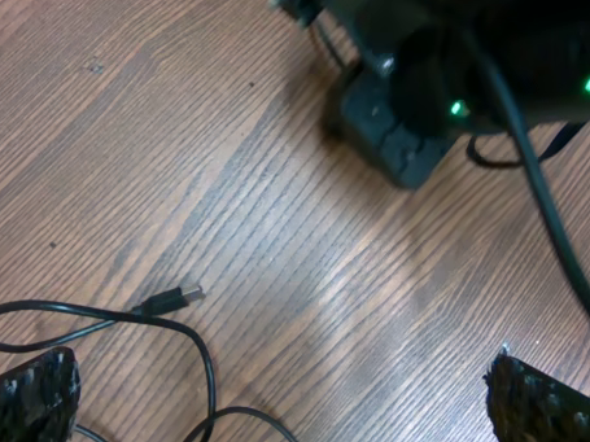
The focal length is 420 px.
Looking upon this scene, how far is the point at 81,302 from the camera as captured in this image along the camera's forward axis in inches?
11.31

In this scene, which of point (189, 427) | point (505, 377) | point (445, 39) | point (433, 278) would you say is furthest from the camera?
point (433, 278)

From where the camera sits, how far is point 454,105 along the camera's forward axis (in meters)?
0.183

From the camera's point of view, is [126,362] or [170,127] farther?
[170,127]

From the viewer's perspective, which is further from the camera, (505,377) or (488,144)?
(488,144)

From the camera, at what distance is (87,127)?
12.15 inches

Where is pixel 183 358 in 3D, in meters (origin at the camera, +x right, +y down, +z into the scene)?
(-0.076, 0.093, 0.284)

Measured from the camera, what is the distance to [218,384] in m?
0.282

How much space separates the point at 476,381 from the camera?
0.291m

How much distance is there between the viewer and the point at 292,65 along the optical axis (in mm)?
325

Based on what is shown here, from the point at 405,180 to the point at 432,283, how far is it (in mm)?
110

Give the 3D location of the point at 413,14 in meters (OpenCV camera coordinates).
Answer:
(0.053, -0.093, 0.190)

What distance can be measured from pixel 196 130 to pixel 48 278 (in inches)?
5.78

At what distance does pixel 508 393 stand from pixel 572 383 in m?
0.266

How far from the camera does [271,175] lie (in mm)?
309

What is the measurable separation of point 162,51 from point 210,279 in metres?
0.178

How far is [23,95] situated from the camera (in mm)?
310

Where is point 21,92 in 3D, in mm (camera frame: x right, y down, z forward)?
(-204, -96, 311)

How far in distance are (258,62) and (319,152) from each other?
3.33 inches

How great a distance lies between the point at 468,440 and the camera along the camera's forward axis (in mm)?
284

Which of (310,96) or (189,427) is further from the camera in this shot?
(310,96)

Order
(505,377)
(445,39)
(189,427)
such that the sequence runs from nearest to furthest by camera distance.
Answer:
(505,377) < (445,39) < (189,427)

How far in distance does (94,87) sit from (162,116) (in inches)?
2.24
